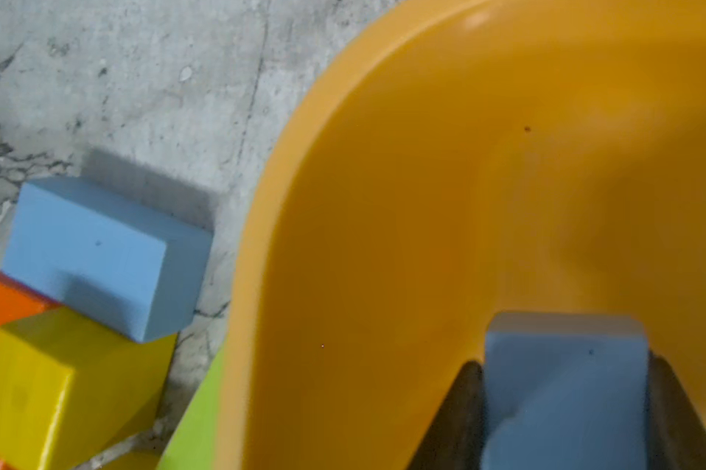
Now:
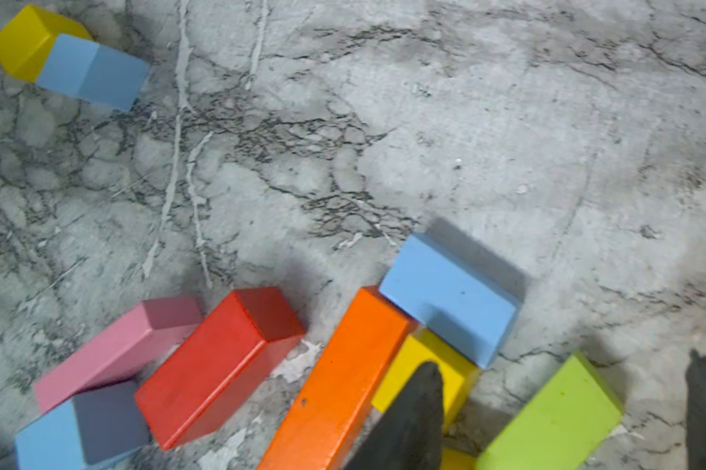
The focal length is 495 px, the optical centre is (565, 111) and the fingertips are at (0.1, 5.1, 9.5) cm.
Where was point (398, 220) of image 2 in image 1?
[47, 169]
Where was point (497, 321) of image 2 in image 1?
[147, 269]
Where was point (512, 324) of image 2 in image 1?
[202, 266]
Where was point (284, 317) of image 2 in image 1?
out of view
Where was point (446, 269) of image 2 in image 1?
[75, 218]
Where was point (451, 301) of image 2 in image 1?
[86, 260]
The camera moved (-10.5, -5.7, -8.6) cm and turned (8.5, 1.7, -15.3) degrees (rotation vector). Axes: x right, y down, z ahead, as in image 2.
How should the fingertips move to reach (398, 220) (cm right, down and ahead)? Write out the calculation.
Same point in image 1: (47, 169)
Lens distortion: small
Without the rotation = (47, 169) rotated by (-8.5, -1.7, 15.3) degrees = (4, 99)
Disparity in x = 4 - 398 = -394 px
Pixels from centre = 4 - 565 = -561 px
Depth = (focal length * move right - pixels from centre * move ahead) / disparity = (495 * (-10.5) - (-561) * (-8.6)) / (-394) = (-5197.5 - 4824.6) / (-394) = -10022.1 / (-394) = 25.4 cm
Right of the camera: about -8.6 cm
Down from the camera: about 5.2 cm
Offset = (right, down, depth) - fingertips = (-8.6, 5.2, 25.4) - (0.1, 5.1, 9.5) = (-8.7, 0.1, 15.9) cm
If I closed now, would that point be between the fingertips? no
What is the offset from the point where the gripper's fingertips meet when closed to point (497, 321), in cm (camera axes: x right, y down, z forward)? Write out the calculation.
Same point in image 1: (147, 269)
Lens distortion: small
Without the rotation = (147, 269) rotated by (-8.5, -1.7, 15.3) degrees = (63, 229)
Disparity in x = 63 - 497 = -434 px
Pixels from centre = 63 - 565 = -502 px
Depth = (focal length * move right - pixels from centre * move ahead) / disparity = (495 * (-10.5) - (-502) * (-8.6)) / (-434) = (-5197.5 - 4317.2) / (-434) = -9514.7 / (-434) = 21.9 cm
Right of the camera: about -3.0 cm
Down from the camera: about 8.7 cm
Offset = (right, down, depth) - fingertips = (-3.0, 8.7, 21.9) - (0.1, 5.1, 9.5) = (-3.1, 3.6, 12.4) cm
If I closed now, would that point be between the fingertips? no
